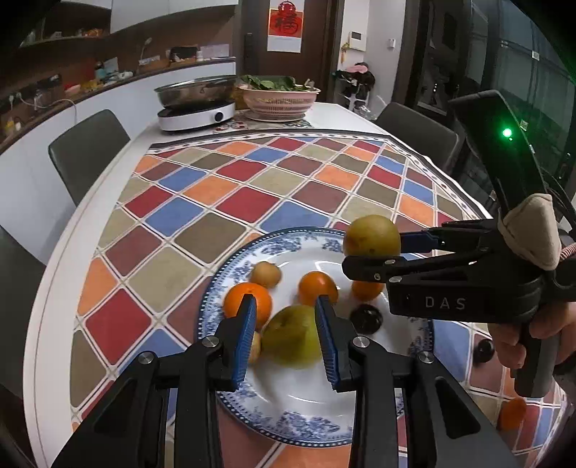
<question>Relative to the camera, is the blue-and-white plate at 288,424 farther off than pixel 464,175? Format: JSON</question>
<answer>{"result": false}</answer>
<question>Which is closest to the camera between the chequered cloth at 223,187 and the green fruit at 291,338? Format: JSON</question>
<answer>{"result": "green fruit"}</answer>
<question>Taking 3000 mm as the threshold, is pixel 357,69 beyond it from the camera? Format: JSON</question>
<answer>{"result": false}</answer>
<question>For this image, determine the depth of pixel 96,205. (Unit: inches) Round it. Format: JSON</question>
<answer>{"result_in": 11}</answer>
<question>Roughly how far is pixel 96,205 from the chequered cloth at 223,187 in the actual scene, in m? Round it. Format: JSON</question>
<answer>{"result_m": 0.25}</answer>
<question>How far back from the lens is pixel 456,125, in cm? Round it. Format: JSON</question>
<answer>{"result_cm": 99}</answer>
